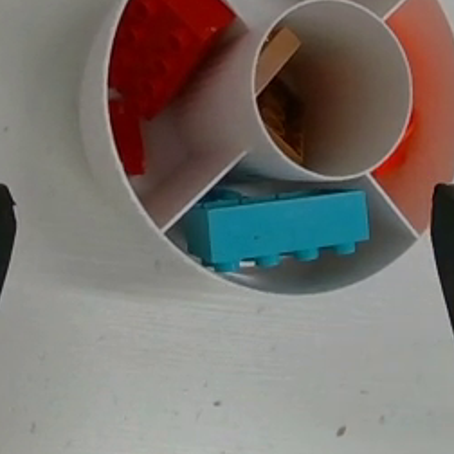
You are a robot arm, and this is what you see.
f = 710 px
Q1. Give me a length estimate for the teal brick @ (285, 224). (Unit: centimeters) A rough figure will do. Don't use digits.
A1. Seven centimetres.

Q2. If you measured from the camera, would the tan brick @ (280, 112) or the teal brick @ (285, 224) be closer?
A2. The teal brick.

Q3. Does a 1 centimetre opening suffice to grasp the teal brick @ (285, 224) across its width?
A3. Nope.

